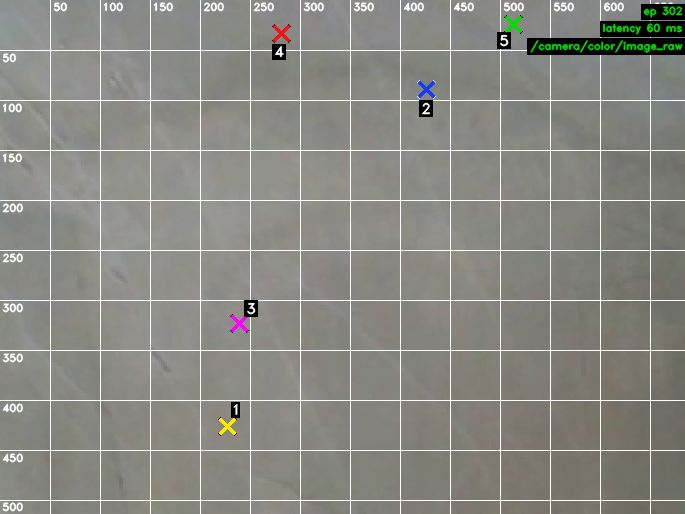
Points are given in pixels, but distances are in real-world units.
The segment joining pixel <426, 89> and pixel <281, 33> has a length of 28 mm.
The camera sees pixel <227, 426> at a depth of 154 mm.
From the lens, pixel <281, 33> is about 159 mm away.
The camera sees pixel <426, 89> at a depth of 169 mm.
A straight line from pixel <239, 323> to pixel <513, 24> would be 75 mm long.
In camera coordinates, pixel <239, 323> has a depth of 155 mm.
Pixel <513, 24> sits 176 mm from the camera.
